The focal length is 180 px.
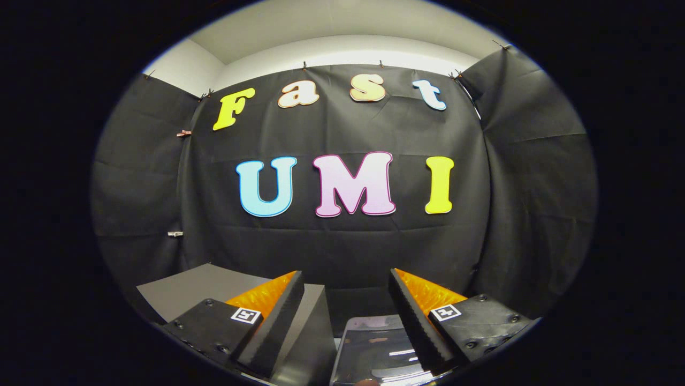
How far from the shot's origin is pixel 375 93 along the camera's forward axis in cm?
76.1

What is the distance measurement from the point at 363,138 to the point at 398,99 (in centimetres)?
34.6

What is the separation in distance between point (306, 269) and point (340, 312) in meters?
0.331

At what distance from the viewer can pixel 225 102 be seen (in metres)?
0.779

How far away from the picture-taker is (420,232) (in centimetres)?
73.9

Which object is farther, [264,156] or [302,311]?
[264,156]

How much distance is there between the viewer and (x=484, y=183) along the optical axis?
71.9cm

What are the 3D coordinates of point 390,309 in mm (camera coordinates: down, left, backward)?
(648, -230, -723)

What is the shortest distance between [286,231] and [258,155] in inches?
17.80

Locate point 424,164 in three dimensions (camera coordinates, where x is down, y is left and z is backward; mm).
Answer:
(-191, -363, -746)

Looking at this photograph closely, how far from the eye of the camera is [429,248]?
0.733m

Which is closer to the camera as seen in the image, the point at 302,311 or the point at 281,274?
the point at 302,311

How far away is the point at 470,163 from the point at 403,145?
15.18 inches

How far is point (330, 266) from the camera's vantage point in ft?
2.469

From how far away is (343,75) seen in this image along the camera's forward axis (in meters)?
0.764

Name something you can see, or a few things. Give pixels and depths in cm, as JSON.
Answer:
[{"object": "black cloth wall", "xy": [342, 247], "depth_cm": 75.4}]

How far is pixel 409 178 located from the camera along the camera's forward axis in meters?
0.748
